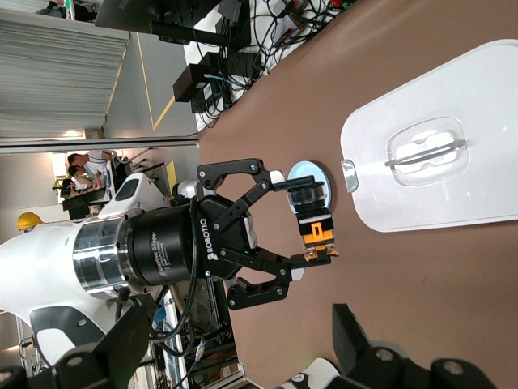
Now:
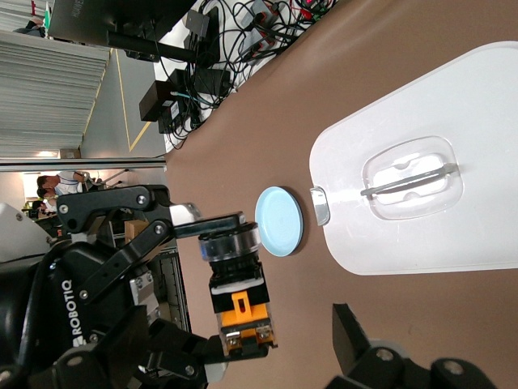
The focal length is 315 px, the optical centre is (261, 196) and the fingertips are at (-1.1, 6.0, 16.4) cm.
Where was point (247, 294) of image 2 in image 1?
[320, 223]
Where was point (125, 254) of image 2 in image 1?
[243, 201]
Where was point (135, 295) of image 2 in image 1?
[247, 227]
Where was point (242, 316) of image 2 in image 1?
[317, 237]
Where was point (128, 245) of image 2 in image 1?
[244, 196]
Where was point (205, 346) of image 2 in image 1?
[289, 260]
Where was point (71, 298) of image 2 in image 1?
[206, 230]
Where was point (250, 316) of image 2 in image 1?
[322, 237]
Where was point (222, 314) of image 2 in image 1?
[305, 236]
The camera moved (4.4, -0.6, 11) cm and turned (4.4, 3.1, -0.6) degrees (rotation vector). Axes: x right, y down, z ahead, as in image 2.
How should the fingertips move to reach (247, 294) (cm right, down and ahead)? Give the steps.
In image 1: (320, 223)
Lens distortion: small
With the camera's turn undone = (320, 223) rotated by (-4.4, -3.1, 0.6) degrees = (303, 248)
Parallax in x = 303 - 247 = 56 px
Pixels from centre = 303 - 261 = 42 px
Depth = (focal length * move right - pixels from centre * move ahead) / parallax = (315 * 4.4 - 42 * 11) / 56 = (1386 - 462) / 56 = 924 / 56 = 16.5 cm
Right of the camera = (x - centre x) * depth / focal length = (247 - 261) * 16.5 / 315 = -0.7 cm
Down from the camera = (y - centre y) * depth / focal length = (294 - 196) * 16.5 / 315 = 5.1 cm
From the fingertips = (right, down, depth) - fingertips = (-0.7, 5.1, 16.5) - (-1.1, 6.0, 16.4) = (0.4, -0.9, 0.1) cm
Is that point where the fingertips would close? yes
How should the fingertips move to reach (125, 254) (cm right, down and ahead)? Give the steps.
In image 1: (243, 201)
Lens distortion: small
With the camera's turn undone = (243, 201) rotated by (-4.4, -3.1, 0.6) degrees = (226, 225)
Parallax in x = 226 - 125 = 101 px
Pixels from centre = 226 - 261 = -35 px
Depth = (focal length * move right - pixels from centre * move ahead) / parallax = (315 * 4.4 - (-35) * 11) / 101 = (1386 - (-385)) / 101 = 1771 / 101 = 17.5 cm
Right of the camera = (x - centre x) * depth / focal length = (125 - 261) * 17.5 / 315 = -7.6 cm
Down from the camera = (y - centre y) * depth / focal length = (254 - 196) * 17.5 / 315 = 3.2 cm
From the fingertips = (right, down, depth) - fingertips = (-7.6, 3.2, 17.5) - (-1.1, 6.0, 16.4) = (-6.5, -2.8, 1.1) cm
Is that point where the fingertips would close? no
